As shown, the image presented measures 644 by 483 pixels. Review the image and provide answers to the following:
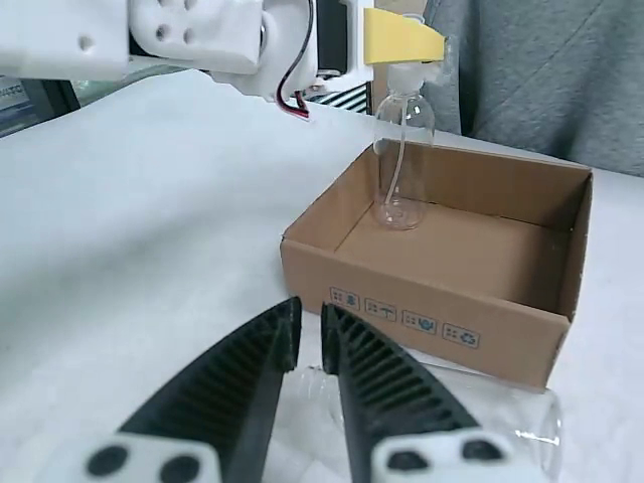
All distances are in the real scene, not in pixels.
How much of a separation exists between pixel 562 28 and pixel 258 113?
1.219 feet

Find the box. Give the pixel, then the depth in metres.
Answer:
(422, 312), 0.277 metres

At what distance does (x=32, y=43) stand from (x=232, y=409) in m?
0.133

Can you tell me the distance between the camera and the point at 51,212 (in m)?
0.449

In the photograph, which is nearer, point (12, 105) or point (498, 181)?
point (498, 181)

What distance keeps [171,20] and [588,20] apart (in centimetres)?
38.4

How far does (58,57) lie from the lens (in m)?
0.150

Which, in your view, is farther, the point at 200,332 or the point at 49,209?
the point at 49,209

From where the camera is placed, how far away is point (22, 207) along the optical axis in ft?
1.514

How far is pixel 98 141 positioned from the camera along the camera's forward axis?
573 mm

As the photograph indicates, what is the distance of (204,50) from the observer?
0.614 ft

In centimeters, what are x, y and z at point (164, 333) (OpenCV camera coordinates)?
(-11.9, 6.5, 32.5)

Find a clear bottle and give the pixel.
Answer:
[494,424]

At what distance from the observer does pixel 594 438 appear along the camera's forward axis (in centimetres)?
24.4

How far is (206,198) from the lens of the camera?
451 millimetres

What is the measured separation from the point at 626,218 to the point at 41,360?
1.562ft

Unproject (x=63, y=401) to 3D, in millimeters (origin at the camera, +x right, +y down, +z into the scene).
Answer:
(-169, 101, 286)

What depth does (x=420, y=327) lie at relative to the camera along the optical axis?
28.7cm
